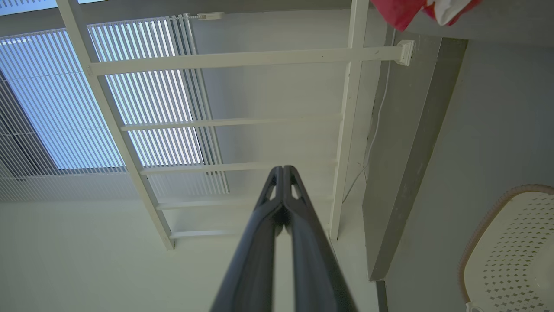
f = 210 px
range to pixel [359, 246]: 1072 millimetres
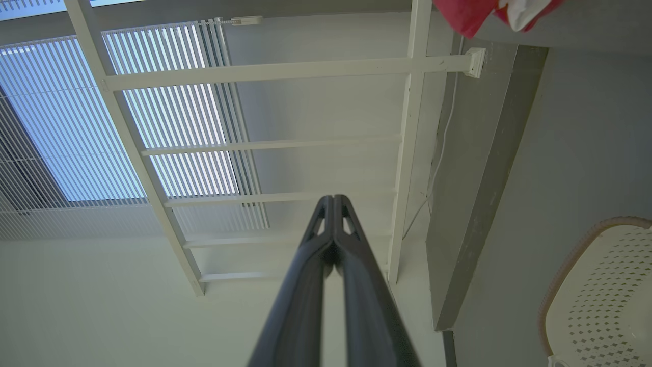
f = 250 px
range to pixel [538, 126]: 557 millimetres
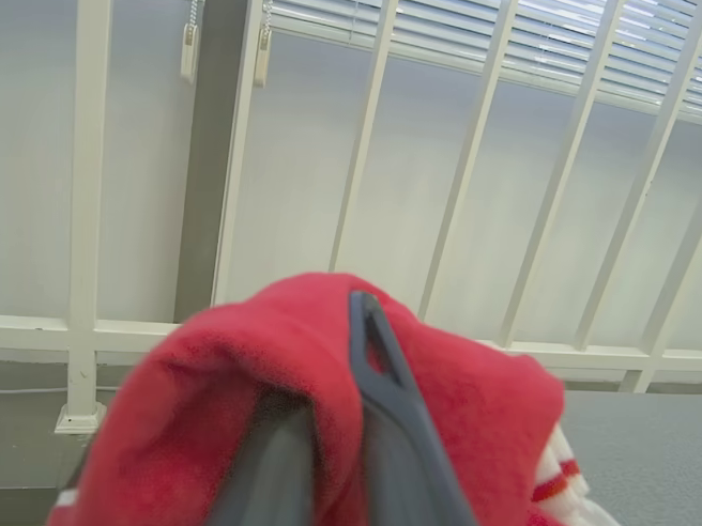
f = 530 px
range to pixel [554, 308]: 1129 millimetres
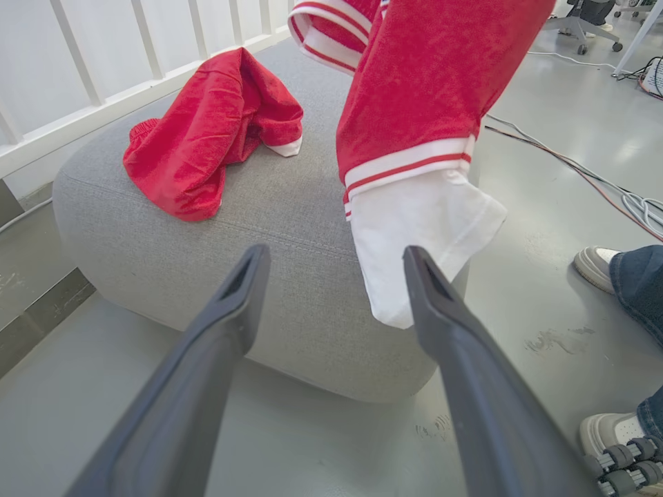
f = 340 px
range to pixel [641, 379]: 570 millimetres
